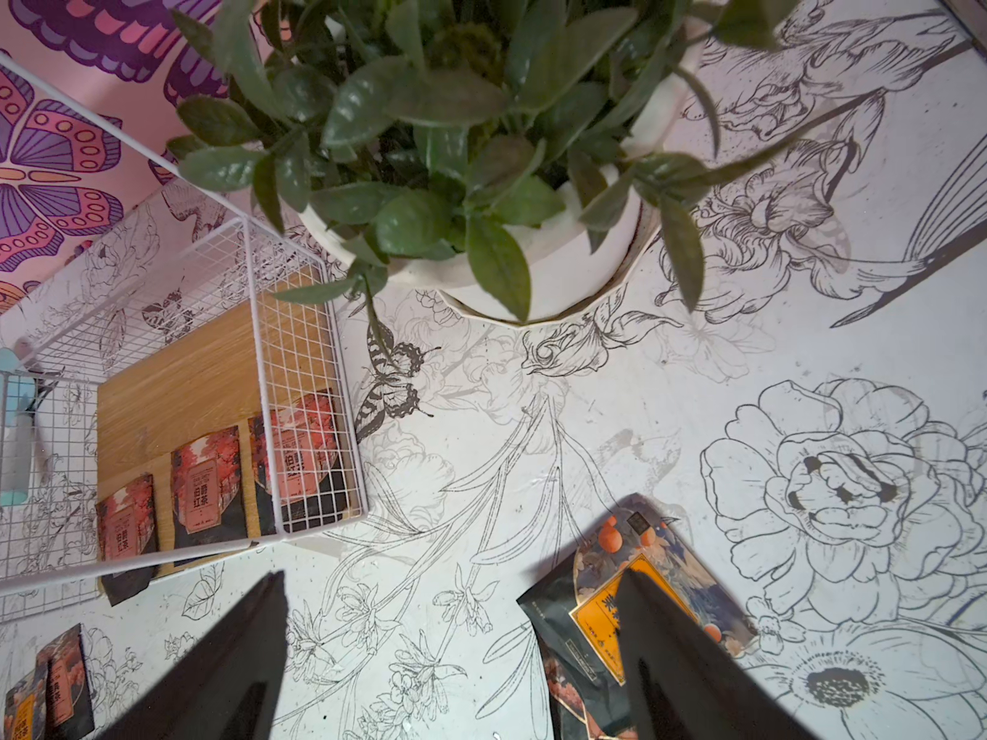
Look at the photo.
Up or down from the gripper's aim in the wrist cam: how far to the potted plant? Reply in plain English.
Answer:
The TCP, moving up or down in the tool frame to center on the potted plant, needs to go 8.9 centimeters up.
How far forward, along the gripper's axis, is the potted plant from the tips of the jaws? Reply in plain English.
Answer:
The forward offset of the potted plant from the gripper's fingertips along the gripper's axis is 4.8 centimeters.
